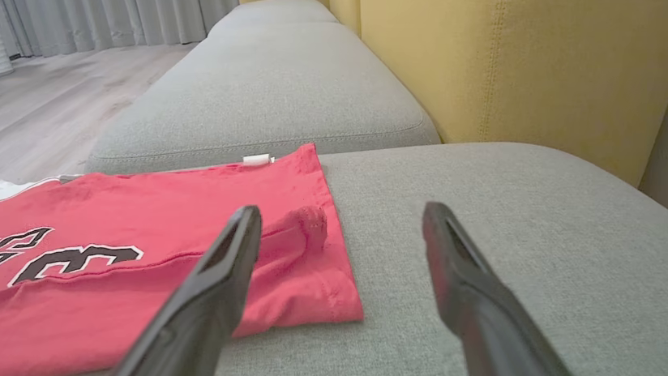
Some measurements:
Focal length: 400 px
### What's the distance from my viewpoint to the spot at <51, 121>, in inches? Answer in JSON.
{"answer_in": 69.8}

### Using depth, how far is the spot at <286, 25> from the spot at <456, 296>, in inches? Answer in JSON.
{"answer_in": 57.0}

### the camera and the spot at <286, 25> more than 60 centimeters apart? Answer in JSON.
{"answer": true}

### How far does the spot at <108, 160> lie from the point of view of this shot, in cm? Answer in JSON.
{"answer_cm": 57.2}

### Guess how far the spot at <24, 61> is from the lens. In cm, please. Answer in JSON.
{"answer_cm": 316.8}

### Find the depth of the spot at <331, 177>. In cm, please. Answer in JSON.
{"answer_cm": 38.0}

